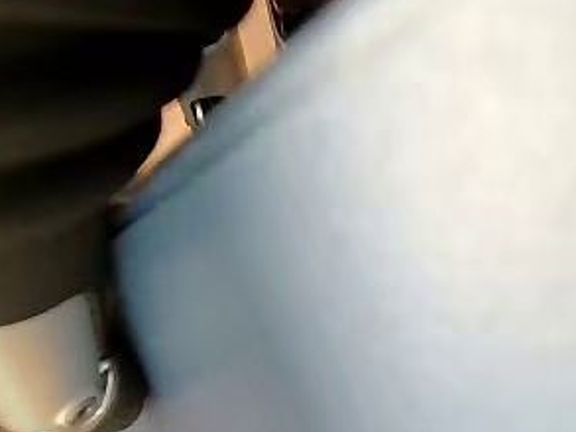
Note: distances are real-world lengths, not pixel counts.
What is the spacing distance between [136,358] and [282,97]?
5.4cm

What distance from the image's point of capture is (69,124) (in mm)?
66

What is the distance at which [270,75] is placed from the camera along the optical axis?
57 mm

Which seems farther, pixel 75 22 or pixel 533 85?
pixel 75 22

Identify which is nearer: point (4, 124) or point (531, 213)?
point (531, 213)

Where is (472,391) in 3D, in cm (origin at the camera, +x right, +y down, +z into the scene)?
(1.5, 1.4, 4.8)

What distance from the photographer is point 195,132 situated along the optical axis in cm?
6.8

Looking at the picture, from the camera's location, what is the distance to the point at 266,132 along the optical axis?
5.9 cm

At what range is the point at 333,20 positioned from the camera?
5.1 cm

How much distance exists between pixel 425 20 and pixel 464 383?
1.07 inches

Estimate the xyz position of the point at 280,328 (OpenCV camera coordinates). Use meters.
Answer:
(-0.001, 0.012, 0.065)

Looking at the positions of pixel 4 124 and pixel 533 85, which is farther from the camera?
pixel 4 124

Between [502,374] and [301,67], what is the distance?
0.097 feet

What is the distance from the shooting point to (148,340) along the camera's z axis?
0.286 feet

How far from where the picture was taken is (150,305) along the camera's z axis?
0.085 meters

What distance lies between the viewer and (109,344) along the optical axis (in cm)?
9.6

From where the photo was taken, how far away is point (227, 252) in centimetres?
6.9

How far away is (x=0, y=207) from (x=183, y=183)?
1.9cm

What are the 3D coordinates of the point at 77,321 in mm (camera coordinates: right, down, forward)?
(-29, 15, 86)

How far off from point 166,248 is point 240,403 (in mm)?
22
